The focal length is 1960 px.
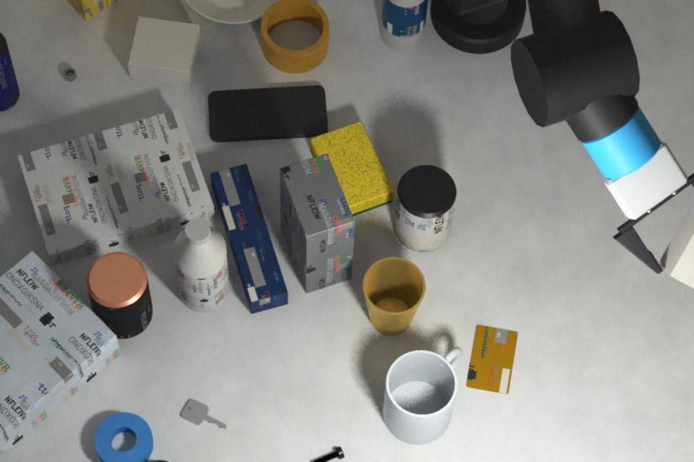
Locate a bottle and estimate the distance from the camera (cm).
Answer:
[202, 266], 236.7 cm

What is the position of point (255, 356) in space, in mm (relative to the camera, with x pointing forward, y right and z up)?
(2462, -115, -158)

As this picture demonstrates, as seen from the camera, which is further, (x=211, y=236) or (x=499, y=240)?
(x=499, y=240)

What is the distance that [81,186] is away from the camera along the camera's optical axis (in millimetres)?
2519

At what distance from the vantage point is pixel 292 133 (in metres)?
2.588

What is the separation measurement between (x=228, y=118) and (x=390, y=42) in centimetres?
24.3

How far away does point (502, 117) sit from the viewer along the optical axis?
2.615m

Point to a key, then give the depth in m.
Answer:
(199,413), 2.425 m

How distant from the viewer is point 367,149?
2554 millimetres

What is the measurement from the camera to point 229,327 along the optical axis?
2478mm

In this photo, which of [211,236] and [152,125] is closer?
[211,236]

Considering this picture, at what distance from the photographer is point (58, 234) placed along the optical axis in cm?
248.9

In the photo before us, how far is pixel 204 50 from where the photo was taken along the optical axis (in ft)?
8.691

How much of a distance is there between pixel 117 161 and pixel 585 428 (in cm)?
68.9

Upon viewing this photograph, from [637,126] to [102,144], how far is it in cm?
77.5

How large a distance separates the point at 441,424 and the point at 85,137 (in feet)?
1.976

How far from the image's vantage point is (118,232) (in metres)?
2.493

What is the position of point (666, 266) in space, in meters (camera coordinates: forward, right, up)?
(2.163, 0.352, -0.039)
